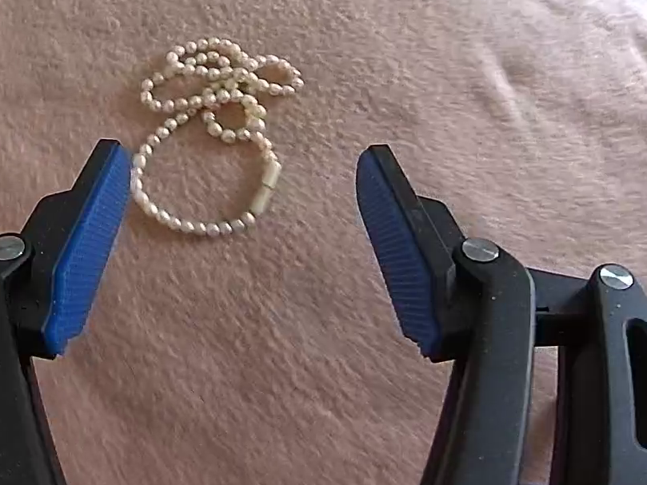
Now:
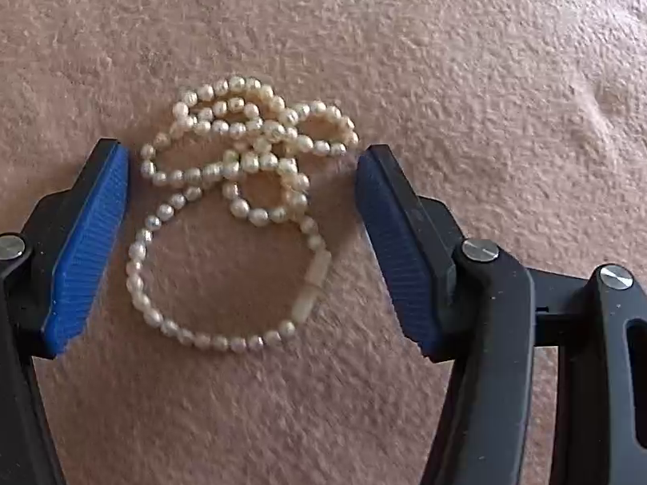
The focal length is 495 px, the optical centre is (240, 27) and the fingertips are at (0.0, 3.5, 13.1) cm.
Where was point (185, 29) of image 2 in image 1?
[175, 2]
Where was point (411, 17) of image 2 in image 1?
out of view
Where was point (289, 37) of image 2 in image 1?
[252, 10]
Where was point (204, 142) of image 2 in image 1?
[189, 81]
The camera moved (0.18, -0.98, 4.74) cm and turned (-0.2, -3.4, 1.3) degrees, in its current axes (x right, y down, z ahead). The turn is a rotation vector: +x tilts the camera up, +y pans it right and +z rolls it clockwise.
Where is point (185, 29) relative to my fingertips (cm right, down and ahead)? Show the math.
Same point in image 1: (175, 2)
Lens distortion: small
Without the rotation = (175, 2) rotated by (0.2, 3.4, -1.3) degrees = (204, 2)
Parallax in y = 2 - 29 = -27 px
Pixels from centre = 2 - 27 = -25 px
Depth = (focal length × move down - pixels from centre × move ahead) / parallax = (495 × (-0.98) - (-25) × 4.74) / (-27) = (-485.1 - (-118.5)) / (-27) = -366.6 / (-27) = 13.6 cm
Right of the camera = (x - centre x) × depth / focal length = (185 - 240) × 13.6 / 495 = -1.5 cm
Down from the camera = (y - centre y) × depth / focal length = (29 - 27) × 13.6 / 495 = 0.1 cm
Offset = (right, down, depth) - fingertips = (-1.5, 0.1, 13.6) - (0.0, 3.5, 13.1) = (-1.5, -3.4, 0.5) cm
Would the fingertips close on that exact spot? no
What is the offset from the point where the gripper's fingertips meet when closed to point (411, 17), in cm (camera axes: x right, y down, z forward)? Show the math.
Same point in image 1: out of view, so can't triangulate
Depth ≈ 14.5 cm
Right of the camera ≈ 5.2 cm
Down from the camera ≈ -0.3 cm
Offset = (right, down, depth) - fingertips = (5.2, -0.3, 14.5) - (0.0, 3.5, 13.1) = (5.2, -3.8, 1.4) cm
Would the fingertips close on that exact spot? no
